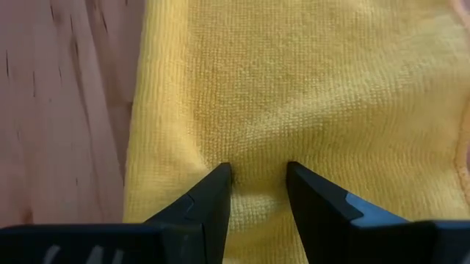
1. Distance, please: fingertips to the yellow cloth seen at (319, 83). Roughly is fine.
About 49 millimetres
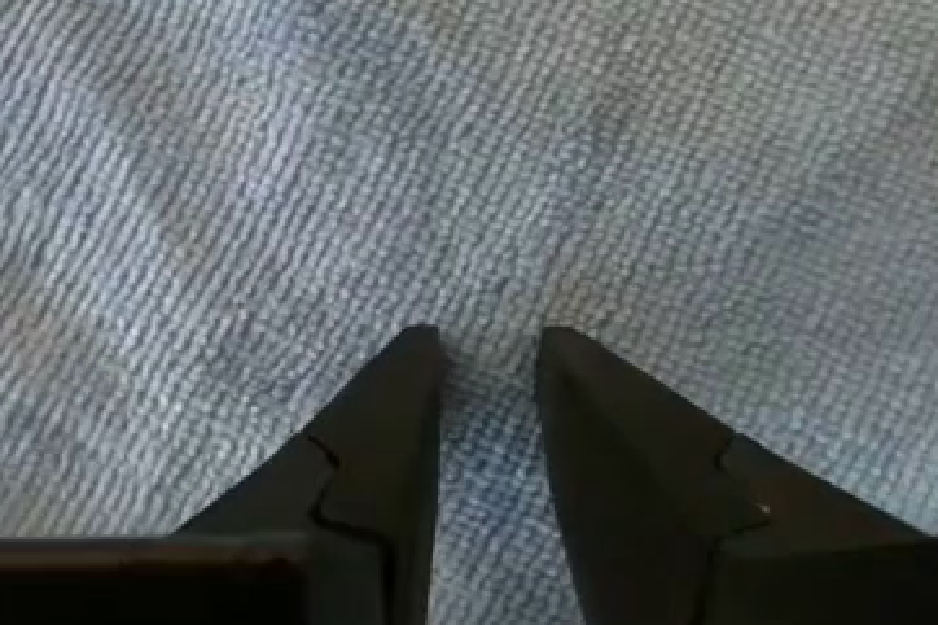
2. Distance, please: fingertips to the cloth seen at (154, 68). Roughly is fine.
About 59 millimetres
